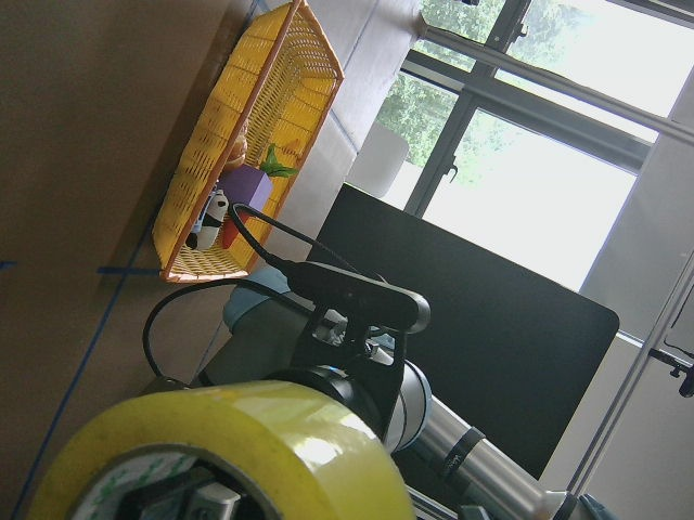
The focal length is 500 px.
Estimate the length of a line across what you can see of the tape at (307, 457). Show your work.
True size ≈ 11.5 cm
Opposite edges: (62, 450), (384, 450)
Size in pixels = 384 - 62 = 322 px
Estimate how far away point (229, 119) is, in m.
0.64
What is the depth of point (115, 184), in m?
0.58
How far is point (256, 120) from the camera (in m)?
0.80
